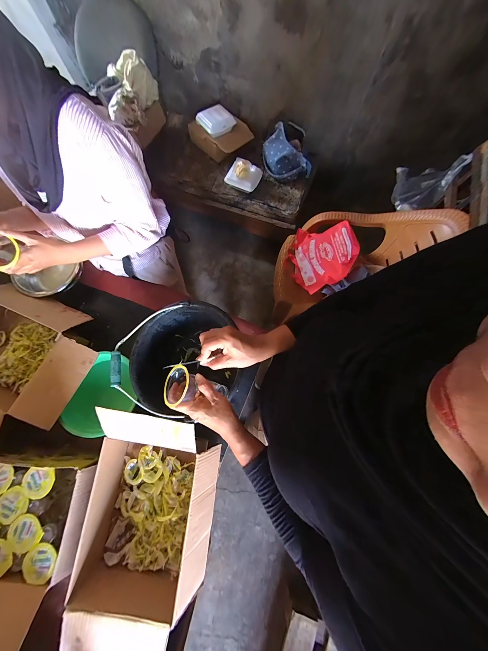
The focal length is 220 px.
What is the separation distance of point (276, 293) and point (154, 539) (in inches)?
44.15

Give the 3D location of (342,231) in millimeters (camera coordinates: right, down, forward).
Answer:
(464, -443, 1030)

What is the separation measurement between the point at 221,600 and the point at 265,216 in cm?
204.1

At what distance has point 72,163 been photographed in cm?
44.1

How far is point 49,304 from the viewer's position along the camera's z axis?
716mm

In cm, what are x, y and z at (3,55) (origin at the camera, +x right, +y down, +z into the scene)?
(-36.5, -40.9, 33.3)

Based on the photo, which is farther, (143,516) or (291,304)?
(291,304)

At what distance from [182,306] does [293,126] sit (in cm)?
135.4

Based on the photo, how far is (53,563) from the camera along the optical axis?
49.9 centimetres

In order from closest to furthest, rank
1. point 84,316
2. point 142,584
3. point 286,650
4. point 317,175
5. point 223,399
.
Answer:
point 223,399, point 142,584, point 84,316, point 286,650, point 317,175

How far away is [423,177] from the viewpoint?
3.491 feet

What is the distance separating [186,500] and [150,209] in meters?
0.775

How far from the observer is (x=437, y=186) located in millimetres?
1052

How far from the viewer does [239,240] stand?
151.0cm

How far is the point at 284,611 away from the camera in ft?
3.399

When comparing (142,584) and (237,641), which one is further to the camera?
(237,641)

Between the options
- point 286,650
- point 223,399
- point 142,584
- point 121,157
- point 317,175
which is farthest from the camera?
point 317,175

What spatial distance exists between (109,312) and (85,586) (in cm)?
71.4

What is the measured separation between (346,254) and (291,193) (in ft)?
1.848

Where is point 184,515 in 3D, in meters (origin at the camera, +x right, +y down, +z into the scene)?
(-0.158, 0.504, 0.582)

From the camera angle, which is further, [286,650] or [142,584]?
[286,650]

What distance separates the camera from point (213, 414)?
15.16 inches

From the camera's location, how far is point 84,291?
78.4cm
